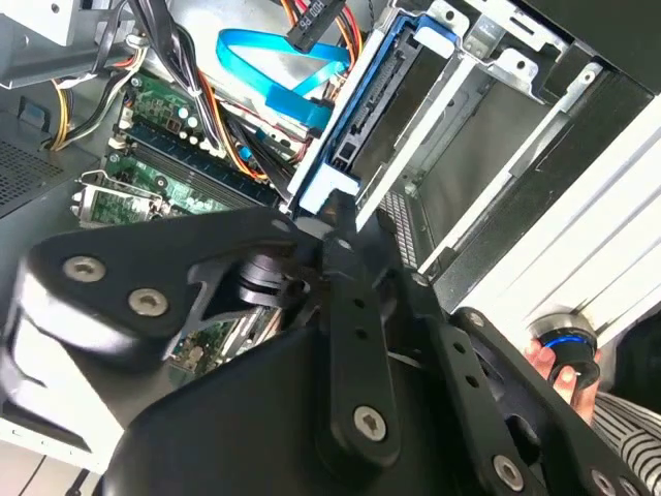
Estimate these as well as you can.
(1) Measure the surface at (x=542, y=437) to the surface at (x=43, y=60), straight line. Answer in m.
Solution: distance from the surface at (x=542, y=437) to the surface at (x=43, y=60) is roughly 0.276 meters
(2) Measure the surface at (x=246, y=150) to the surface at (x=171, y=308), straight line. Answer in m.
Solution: distance from the surface at (x=246, y=150) to the surface at (x=171, y=308) is roughly 0.249 meters
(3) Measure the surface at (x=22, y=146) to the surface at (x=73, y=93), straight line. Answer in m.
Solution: distance from the surface at (x=22, y=146) to the surface at (x=73, y=93) is roughly 0.059 meters
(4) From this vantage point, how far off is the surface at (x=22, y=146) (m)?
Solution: The camera sees the surface at (x=22, y=146) at a depth of 0.328 meters.
